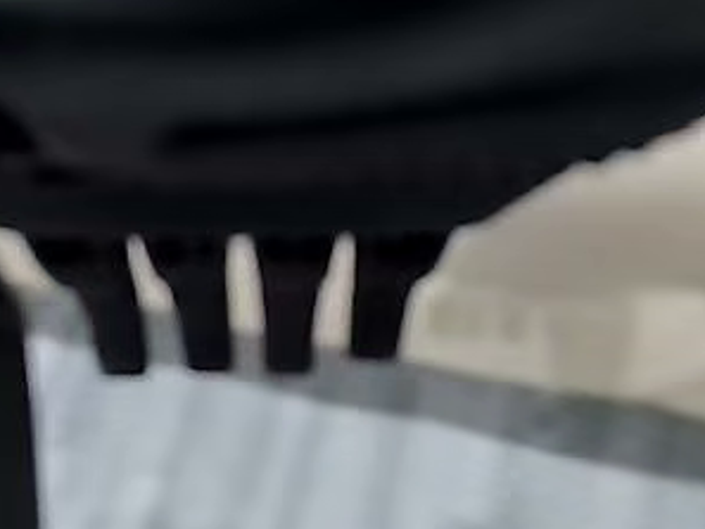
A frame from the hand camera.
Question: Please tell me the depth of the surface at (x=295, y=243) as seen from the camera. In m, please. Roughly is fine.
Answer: ~0.11 m

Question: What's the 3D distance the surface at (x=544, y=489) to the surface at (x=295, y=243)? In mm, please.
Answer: ~518 mm

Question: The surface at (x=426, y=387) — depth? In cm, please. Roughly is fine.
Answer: ~61 cm

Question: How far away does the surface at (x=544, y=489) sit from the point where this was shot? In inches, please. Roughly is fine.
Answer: ~22 in

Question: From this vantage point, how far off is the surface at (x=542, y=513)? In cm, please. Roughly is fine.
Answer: ~56 cm

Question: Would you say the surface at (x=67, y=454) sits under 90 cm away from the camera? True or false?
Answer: true

